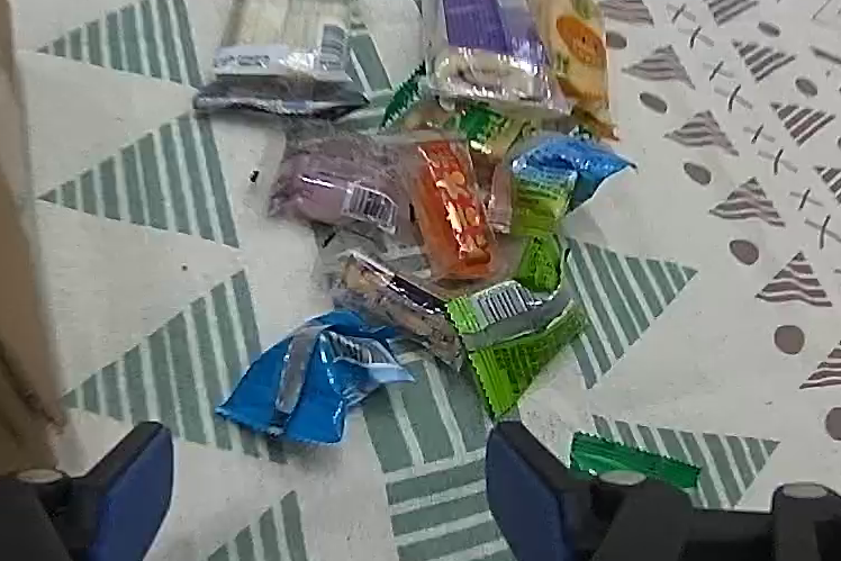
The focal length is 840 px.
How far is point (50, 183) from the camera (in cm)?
30.9
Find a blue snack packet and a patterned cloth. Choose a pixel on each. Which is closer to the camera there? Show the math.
Blue snack packet: pixel (299, 389), depth ≈ 25.3 cm
Patterned cloth: pixel (837, 277), depth ≈ 34.4 cm
Comparison: 25.3 < 34.4
Answer: blue snack packet
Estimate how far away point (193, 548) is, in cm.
24.1
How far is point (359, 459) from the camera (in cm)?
26.7
